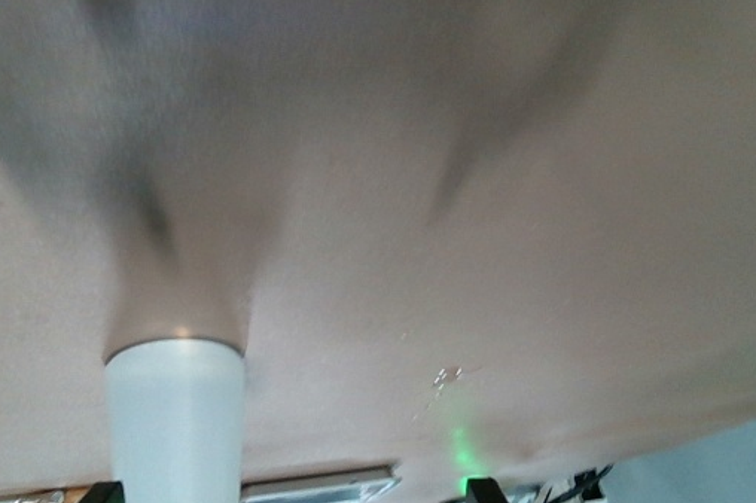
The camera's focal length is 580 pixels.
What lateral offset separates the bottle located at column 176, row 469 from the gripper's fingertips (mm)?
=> 58 to the left
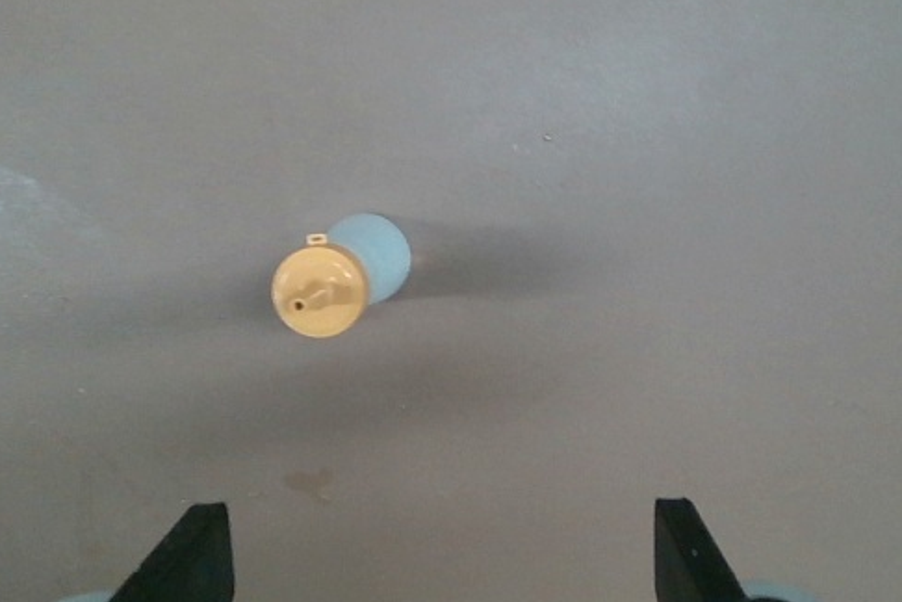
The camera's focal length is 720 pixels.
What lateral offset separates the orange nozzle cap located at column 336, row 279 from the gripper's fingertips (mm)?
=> 75 to the left
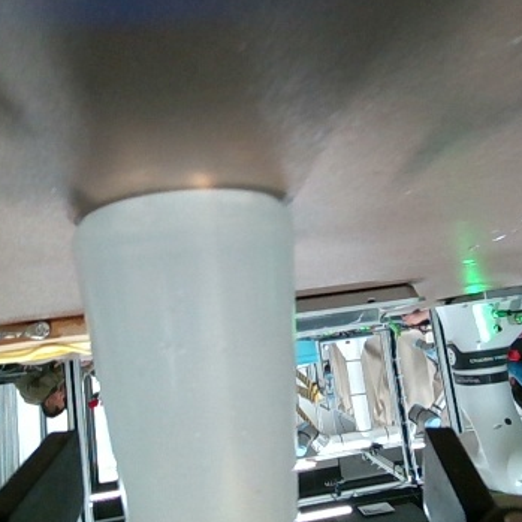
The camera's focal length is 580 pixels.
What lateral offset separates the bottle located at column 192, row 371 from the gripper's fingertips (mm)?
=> 16 to the left
